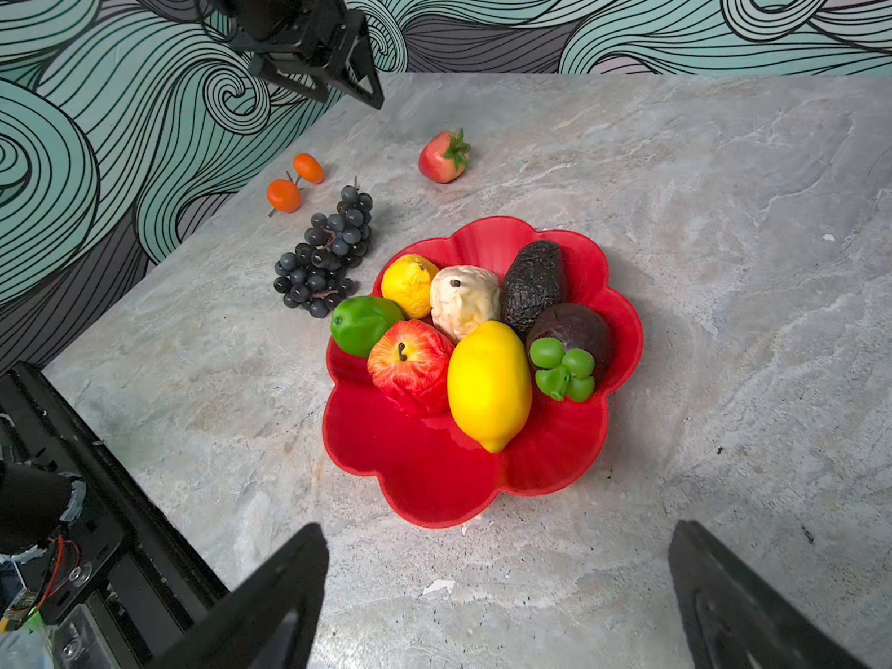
How far from the camera would you say the fruit bowl at (438, 478) is? I'd estimate 27.1 centimetres.
To center the gripper on the fruit bowl at (438, 478), go left or right? left
